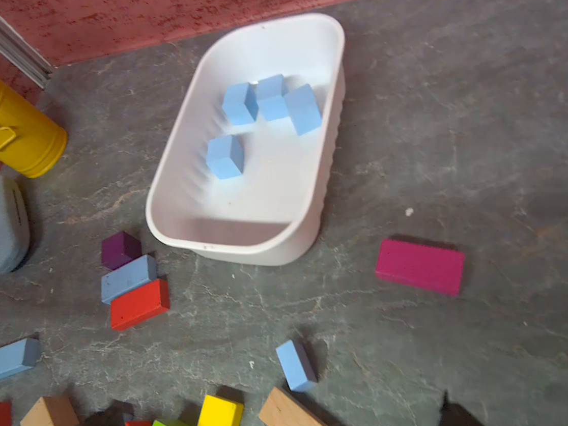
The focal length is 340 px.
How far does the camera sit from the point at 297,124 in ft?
1.191

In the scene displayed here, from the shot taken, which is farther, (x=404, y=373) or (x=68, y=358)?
(x=68, y=358)

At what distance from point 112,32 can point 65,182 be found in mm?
272

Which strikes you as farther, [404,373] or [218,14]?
[218,14]

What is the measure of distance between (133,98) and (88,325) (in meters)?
0.321

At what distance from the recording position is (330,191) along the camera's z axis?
33.5 cm

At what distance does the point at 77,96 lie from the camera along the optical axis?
1.950 feet

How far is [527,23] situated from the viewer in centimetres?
34.3

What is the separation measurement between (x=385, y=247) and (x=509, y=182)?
11.2 cm

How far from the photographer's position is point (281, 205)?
1.131 feet

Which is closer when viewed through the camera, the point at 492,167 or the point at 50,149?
the point at 492,167

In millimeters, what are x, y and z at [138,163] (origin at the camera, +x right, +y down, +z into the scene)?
(-194, -61, 457)

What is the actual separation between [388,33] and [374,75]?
0.187 feet

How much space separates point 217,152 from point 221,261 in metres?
0.107

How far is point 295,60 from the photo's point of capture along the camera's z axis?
0.396m

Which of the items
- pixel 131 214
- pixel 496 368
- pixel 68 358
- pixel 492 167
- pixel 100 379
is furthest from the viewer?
pixel 131 214

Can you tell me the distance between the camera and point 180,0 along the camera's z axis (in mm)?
526

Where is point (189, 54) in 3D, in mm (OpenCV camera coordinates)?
(-143, -220, 526)

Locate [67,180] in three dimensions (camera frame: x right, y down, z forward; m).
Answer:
(-0.316, -0.043, 0.497)

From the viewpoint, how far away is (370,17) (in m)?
0.421

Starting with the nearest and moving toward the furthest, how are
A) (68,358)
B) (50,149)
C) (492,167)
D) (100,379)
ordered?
(492,167) < (100,379) < (68,358) < (50,149)

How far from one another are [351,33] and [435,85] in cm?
13.0

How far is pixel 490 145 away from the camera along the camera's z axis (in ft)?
0.988
